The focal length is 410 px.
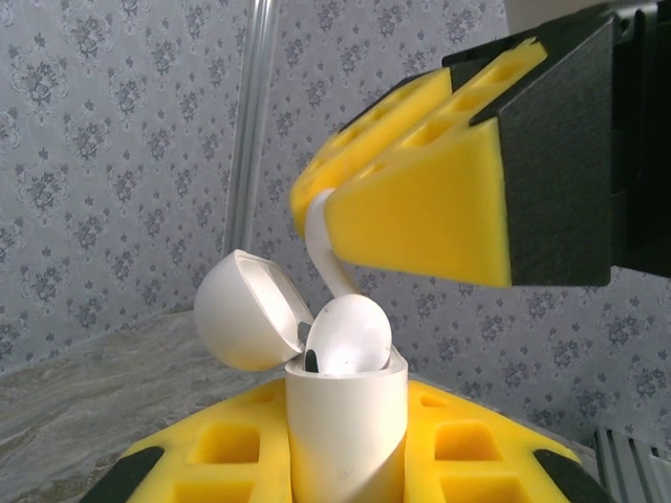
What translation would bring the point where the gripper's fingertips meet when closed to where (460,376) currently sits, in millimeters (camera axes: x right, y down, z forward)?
(228, 191, 646)

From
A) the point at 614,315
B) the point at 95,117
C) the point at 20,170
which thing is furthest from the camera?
the point at 614,315

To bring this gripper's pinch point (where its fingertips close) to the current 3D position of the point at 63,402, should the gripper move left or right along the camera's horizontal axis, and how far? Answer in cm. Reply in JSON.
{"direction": "left", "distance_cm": 32.7}

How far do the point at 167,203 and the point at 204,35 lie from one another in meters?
0.285

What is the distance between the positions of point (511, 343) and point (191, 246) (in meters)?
0.606

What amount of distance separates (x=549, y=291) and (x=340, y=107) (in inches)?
18.75

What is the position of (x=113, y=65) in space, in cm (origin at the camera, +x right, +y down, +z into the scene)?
(-29.6, -25.1, 54.8)

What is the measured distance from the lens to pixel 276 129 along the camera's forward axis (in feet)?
2.672

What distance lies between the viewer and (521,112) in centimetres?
6.8

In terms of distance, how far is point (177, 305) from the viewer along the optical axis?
2.583 feet

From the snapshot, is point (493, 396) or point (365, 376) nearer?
point (365, 376)

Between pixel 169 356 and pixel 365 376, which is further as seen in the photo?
pixel 169 356

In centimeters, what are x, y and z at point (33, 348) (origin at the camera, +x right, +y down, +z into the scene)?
(-41.6, 13.4, 56.4)

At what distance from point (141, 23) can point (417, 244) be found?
64.6 cm

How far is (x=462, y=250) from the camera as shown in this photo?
0.076 m

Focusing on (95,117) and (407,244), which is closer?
(407,244)

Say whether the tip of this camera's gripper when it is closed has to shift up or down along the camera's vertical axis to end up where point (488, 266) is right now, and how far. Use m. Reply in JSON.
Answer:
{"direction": "up", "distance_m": 0.032}

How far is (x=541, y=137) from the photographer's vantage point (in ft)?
0.230

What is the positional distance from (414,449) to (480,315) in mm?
687

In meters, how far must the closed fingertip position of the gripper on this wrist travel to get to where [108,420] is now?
0.497

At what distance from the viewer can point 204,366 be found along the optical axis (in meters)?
0.616

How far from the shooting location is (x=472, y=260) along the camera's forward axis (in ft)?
0.250

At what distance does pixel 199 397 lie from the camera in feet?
1.797

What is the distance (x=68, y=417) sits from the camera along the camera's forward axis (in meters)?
0.472

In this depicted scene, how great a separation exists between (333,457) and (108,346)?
0.657 metres

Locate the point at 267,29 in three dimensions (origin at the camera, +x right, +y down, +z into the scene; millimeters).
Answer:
(-121, -410, 756)

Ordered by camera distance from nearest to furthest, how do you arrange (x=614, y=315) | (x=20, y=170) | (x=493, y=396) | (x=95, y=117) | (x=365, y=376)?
1. (x=365, y=376)
2. (x=20, y=170)
3. (x=95, y=117)
4. (x=614, y=315)
5. (x=493, y=396)
